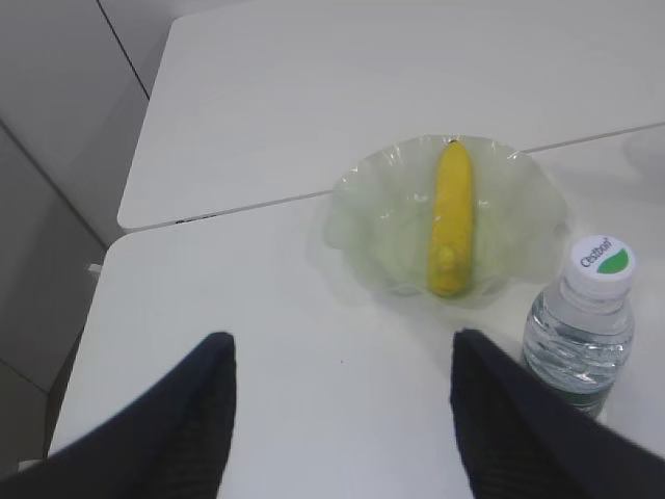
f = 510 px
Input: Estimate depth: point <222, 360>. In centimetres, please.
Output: 10.6cm
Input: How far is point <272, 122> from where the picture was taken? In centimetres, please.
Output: 71.8cm
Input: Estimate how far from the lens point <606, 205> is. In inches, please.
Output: 20.0in
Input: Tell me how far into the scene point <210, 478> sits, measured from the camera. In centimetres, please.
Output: 10.0cm
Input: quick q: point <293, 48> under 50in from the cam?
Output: Yes
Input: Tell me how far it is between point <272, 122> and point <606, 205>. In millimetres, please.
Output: 431mm
